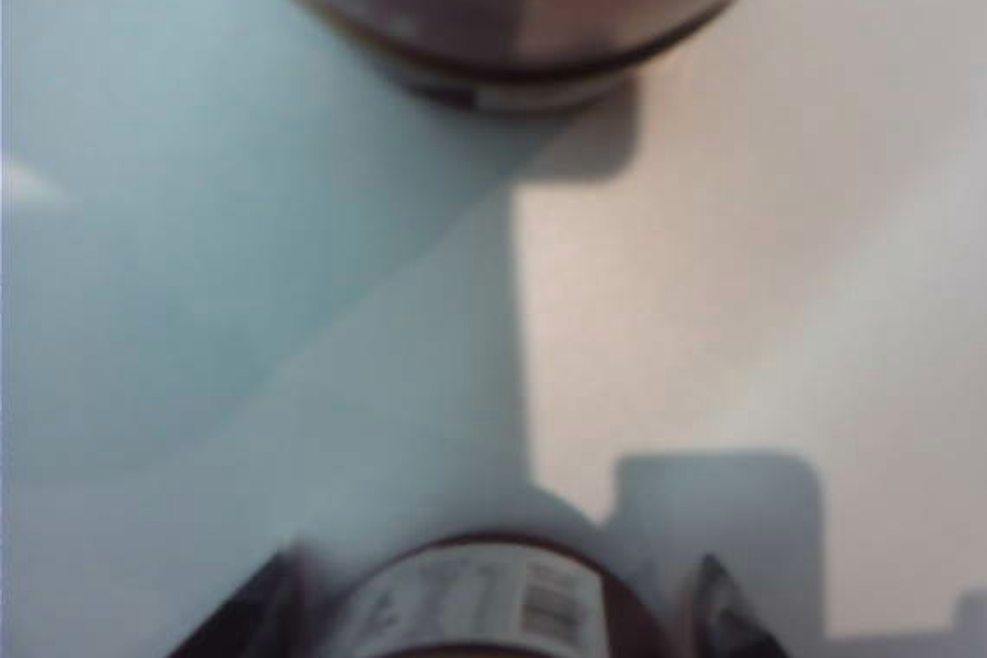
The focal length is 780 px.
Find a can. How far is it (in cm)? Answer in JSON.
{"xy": [509, 610], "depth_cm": 8.1}
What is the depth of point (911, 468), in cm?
11.0
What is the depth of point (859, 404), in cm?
10.8
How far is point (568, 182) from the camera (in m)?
0.100
